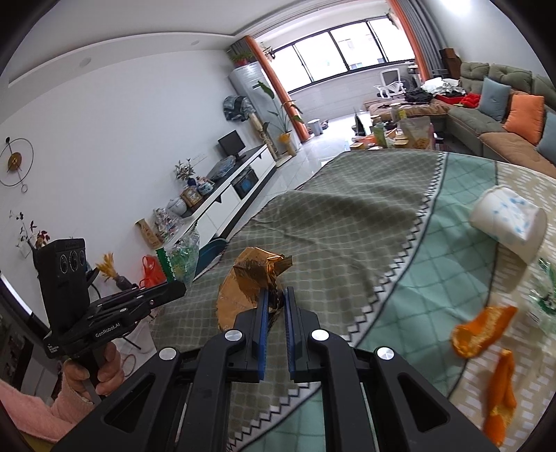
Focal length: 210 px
Please compare the point at x=291, y=101 and the point at x=197, y=171 and say which is nearer to the camera. Reply in plain English.
Closer: the point at x=197, y=171
I need to know if the point at x=274, y=127 is closer than 7 m to the camera.
yes
Which object has the greater depth, the point at x=200, y=170 or the point at x=128, y=139? Reply in plain English.
The more distant is the point at x=200, y=170.
Is the point at x=140, y=85 less than 0.84 m out from the lens?
no
how far is it the point at x=240, y=308 to the point at x=128, y=139
Roughly is fine. Reply in plain English.
Approximately 2.1 m.
